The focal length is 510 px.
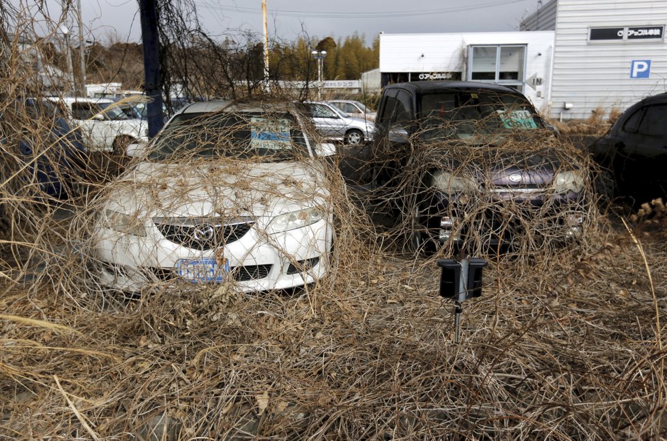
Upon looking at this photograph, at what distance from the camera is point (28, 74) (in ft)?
14.7

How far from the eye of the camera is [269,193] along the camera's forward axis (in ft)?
13.7

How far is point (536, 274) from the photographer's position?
180 inches

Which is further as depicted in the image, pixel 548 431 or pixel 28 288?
pixel 28 288

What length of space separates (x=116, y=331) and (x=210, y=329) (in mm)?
694

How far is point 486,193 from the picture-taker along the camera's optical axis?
4742 mm

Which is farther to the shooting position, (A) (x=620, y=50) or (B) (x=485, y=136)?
(A) (x=620, y=50)

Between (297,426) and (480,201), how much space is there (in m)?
2.78

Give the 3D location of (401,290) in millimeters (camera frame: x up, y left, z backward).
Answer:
(-614, -596, -4516)

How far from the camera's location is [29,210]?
445 cm

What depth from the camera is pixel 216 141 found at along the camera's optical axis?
5180 mm

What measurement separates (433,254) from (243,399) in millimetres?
2502

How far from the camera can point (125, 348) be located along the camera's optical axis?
3.47 m

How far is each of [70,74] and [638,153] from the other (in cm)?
691

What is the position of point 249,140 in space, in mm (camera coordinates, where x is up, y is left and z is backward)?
(808, 850, -5184)

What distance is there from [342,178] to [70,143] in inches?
98.7

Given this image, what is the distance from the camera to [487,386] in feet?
9.53

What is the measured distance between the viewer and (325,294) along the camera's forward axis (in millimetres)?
4172

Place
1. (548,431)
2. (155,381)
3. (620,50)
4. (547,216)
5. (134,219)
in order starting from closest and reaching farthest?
1. (548,431)
2. (155,381)
3. (134,219)
4. (547,216)
5. (620,50)

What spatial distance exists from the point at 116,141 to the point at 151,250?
97.6 inches

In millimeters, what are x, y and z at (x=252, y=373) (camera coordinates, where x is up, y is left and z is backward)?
(-961, 512, -3227)

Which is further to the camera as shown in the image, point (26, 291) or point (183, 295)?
point (26, 291)

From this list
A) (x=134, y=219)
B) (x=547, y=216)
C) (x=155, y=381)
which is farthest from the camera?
(x=547, y=216)
